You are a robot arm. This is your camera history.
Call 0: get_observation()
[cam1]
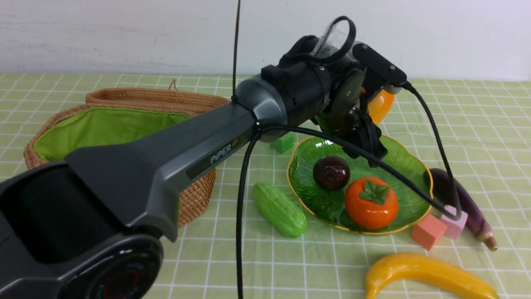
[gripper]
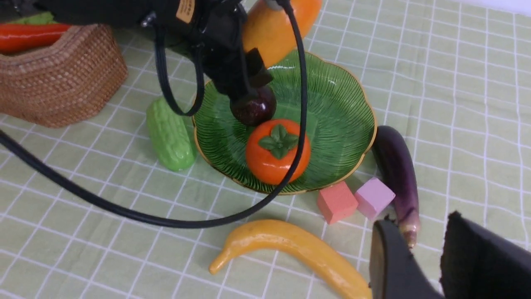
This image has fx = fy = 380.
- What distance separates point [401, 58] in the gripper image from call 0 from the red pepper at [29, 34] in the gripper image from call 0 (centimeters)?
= 56
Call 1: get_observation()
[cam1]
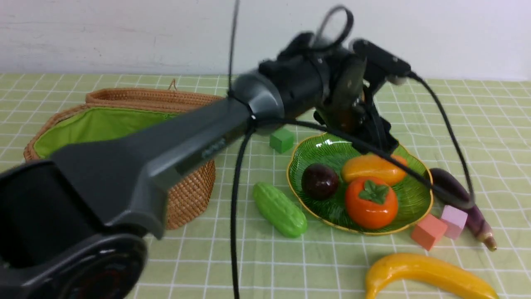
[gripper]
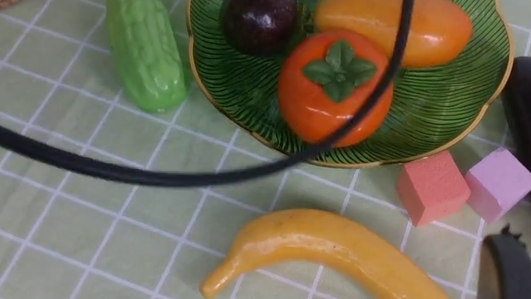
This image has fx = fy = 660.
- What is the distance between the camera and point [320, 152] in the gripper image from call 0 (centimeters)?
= 53
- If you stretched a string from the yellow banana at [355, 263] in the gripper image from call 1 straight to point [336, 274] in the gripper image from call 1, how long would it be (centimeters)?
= 3
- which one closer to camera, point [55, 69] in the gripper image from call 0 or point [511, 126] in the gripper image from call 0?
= point [55, 69] in the gripper image from call 0
